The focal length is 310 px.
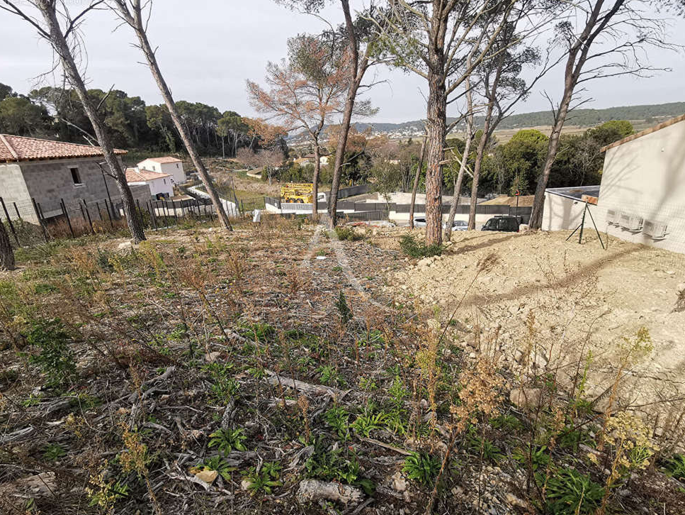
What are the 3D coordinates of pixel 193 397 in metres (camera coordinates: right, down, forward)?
(-1.39, 1.31, 2.88)

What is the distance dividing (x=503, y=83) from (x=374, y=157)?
27.0 metres

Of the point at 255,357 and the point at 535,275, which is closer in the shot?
the point at 255,357

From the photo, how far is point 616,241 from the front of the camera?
895 cm

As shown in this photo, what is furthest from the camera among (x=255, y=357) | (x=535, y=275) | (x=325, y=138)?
(x=325, y=138)

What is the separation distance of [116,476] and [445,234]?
1121 centimetres

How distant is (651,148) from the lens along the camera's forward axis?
8552 mm

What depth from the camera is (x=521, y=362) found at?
3791 mm

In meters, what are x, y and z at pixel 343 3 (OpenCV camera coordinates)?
(0.06, -8.76, 10.69)

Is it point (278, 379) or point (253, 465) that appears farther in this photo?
point (278, 379)

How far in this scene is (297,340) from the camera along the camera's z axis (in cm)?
389

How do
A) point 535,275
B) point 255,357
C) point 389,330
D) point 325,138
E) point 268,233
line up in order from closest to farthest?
point 255,357, point 389,330, point 535,275, point 268,233, point 325,138

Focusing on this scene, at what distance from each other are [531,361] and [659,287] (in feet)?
10.7

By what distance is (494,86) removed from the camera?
43.6 feet

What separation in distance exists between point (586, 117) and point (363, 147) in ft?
222

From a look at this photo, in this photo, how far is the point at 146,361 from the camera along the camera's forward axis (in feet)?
10.7

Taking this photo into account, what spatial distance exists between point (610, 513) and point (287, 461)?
86.6 inches

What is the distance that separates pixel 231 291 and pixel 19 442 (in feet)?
9.96

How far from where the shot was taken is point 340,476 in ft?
7.02

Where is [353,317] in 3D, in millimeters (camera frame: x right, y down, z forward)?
(166, 907, 4616)

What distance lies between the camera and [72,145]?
60.5 ft

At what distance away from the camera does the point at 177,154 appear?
53.3 m
